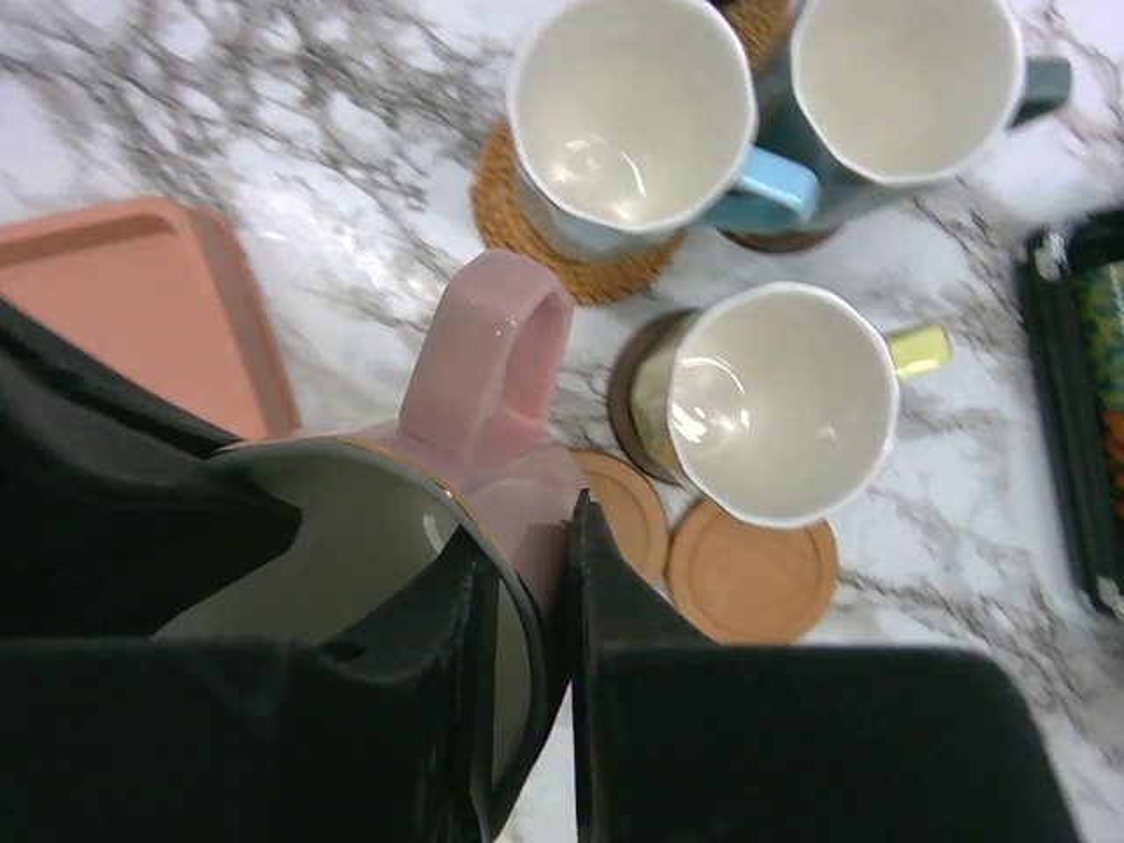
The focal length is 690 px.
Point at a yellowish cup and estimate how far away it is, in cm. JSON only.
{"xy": [773, 404], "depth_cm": 27.3}
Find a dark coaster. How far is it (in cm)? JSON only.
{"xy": [622, 401], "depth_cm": 34.4}
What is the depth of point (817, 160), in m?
0.24
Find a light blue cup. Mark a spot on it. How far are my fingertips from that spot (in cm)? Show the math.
Where the fingertips would meet: pixel (538, 516), depth: about 14.9 cm
Light blue cup: pixel (633, 115), depth: about 25.2 cm
Ahead = object depth - fingertip depth = 25.2 - 14.9 = 10.3 cm
Right of the fingertips: about 3.0 cm
Down from the fingertips: about -13.4 cm
Straight-line distance = sqrt(ahead^2 + right^2 + down^2) = sqrt(10.3^2 + 3.0^2 + (-13.4)^2) = 17.2 cm
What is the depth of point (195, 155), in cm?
32.8
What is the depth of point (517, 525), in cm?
12.3
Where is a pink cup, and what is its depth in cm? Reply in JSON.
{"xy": [510, 448], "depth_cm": 14.1}
